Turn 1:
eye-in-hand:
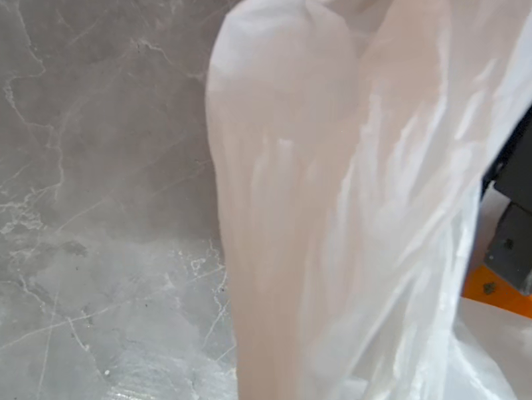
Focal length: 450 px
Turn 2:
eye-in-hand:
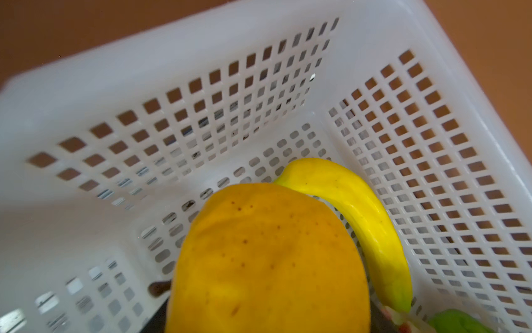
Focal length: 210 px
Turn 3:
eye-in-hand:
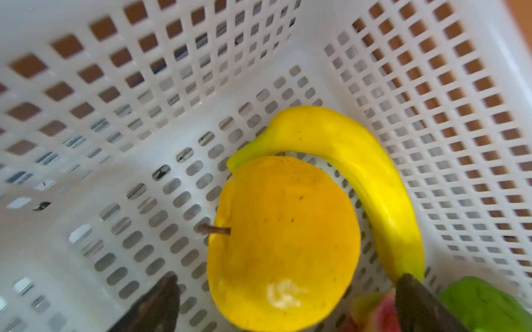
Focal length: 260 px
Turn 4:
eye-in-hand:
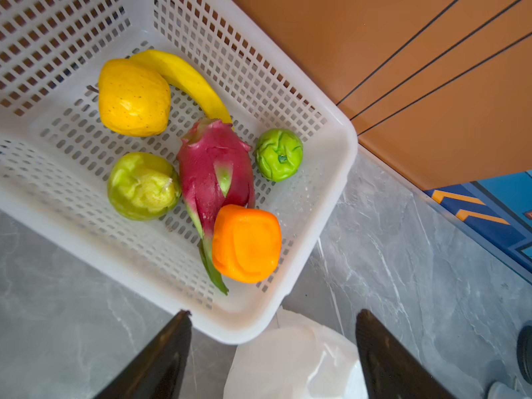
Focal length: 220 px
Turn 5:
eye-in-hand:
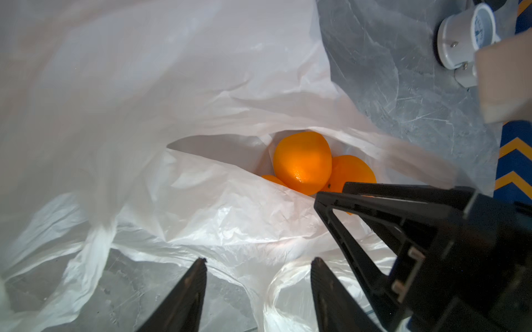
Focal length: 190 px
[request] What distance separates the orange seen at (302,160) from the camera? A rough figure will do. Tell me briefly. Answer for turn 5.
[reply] 221 millimetres.
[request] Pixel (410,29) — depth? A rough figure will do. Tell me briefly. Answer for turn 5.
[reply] I'd estimate 321 millimetres.
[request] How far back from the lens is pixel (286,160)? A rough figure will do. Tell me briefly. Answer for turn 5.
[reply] The camera is 227 millimetres from pixel (286,160).
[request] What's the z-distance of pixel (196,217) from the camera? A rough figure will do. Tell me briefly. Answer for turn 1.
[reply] I'd estimate 241 millimetres.
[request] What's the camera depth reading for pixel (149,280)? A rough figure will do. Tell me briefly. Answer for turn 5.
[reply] Pixel (149,280) sits about 225 millimetres away.
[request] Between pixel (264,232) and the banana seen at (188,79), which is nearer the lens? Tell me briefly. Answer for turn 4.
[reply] Should be pixel (264,232).
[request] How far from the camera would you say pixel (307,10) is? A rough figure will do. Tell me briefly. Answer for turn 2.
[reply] 108 millimetres.
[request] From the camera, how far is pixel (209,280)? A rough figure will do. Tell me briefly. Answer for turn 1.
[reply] 239 millimetres from the camera.
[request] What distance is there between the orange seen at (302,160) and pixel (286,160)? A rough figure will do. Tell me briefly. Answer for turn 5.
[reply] They're about 20 millimetres apart.
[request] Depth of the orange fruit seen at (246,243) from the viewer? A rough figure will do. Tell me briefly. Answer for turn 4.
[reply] About 209 millimetres.
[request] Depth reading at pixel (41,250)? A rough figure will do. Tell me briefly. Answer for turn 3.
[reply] Close to 142 millimetres.
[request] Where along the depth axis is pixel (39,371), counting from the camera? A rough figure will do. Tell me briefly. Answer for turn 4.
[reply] I'd say 241 millimetres.
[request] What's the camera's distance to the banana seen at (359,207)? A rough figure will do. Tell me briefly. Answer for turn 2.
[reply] Around 168 millimetres.
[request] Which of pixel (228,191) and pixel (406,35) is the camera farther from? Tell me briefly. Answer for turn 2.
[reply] Pixel (406,35).
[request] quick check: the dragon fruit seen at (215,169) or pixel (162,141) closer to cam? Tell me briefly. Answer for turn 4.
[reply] The nearer one is the dragon fruit seen at (215,169).
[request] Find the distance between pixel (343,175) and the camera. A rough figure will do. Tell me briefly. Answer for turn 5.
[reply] Roughly 241 millimetres.
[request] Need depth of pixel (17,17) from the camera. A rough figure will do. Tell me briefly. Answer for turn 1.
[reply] Close to 235 millimetres.
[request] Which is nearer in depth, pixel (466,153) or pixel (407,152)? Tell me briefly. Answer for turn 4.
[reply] pixel (466,153)
